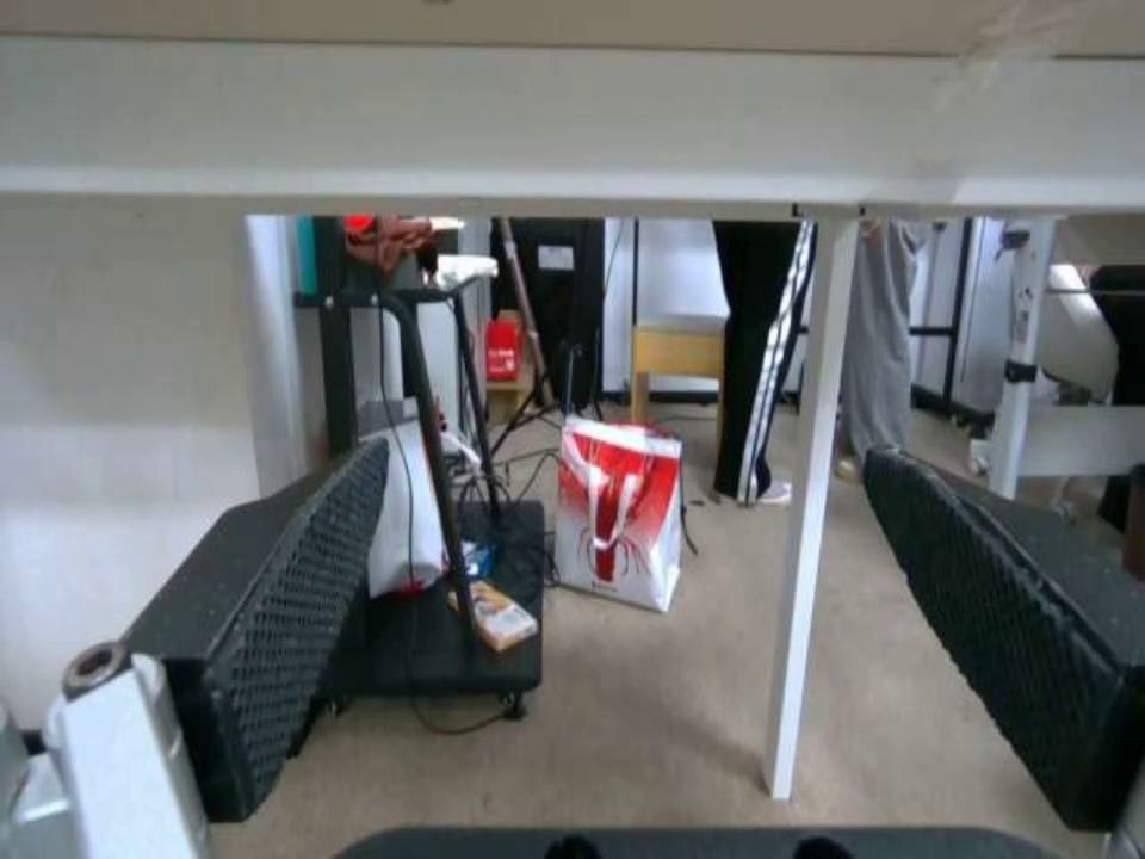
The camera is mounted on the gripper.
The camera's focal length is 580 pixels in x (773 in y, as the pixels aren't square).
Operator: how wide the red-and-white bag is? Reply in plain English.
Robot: The red-and-white bag: about 0.29 meters.
